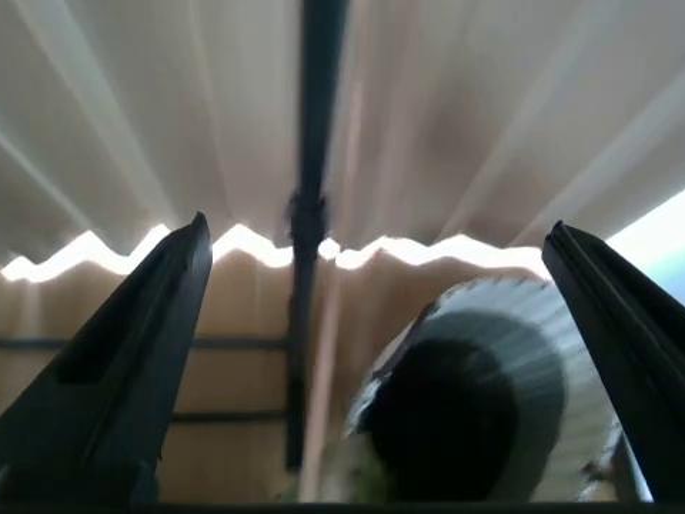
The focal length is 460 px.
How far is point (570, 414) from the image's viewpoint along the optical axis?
0.733 meters

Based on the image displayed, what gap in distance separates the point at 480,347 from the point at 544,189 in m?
0.354

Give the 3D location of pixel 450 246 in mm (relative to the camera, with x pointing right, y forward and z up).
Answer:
(263, 1135, 27)

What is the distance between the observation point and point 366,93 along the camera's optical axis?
2.202 ft

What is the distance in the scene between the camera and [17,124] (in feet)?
1.940

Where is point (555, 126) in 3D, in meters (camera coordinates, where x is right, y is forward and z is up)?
(0.372, 0.801, 0.228)

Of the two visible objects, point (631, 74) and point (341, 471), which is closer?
point (341, 471)

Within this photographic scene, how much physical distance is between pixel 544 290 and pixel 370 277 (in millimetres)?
447

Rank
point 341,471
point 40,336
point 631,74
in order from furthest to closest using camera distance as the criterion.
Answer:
point 40,336 > point 631,74 > point 341,471

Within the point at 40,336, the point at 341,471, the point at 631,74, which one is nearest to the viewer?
the point at 341,471

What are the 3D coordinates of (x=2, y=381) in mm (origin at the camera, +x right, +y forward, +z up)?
(-673, 908, -247)

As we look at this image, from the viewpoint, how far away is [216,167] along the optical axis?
30.64 inches

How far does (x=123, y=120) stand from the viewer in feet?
2.124

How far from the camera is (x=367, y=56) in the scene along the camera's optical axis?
0.601 m

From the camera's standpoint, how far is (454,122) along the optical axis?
2.526 feet

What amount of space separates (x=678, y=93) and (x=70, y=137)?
0.892 m

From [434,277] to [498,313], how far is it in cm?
31.6

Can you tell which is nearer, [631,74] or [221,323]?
[631,74]

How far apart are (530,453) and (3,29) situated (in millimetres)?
933

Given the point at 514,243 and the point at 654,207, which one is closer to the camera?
the point at 654,207

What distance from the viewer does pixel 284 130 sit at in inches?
28.33

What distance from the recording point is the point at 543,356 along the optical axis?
2.695 ft

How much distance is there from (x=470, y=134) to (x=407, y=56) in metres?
0.245
